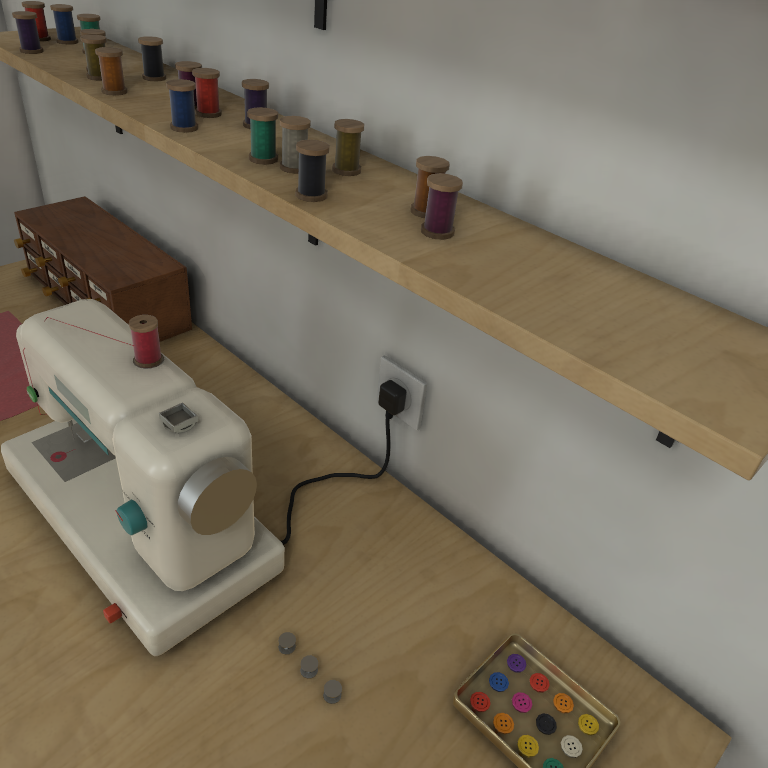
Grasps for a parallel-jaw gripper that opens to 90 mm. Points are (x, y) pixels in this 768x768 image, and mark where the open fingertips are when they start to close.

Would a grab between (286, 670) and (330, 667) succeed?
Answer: Yes

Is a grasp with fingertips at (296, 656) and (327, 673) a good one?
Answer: Yes

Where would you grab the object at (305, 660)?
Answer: [[291, 668], [325, 668]]

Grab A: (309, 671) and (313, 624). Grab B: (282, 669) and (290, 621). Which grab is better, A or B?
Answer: B

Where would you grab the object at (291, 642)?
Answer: [[269, 645], [304, 644]]

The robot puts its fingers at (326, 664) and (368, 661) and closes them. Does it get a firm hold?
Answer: No

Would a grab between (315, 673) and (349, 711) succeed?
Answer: No

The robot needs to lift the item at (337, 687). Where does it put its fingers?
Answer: [[314, 692], [350, 695]]

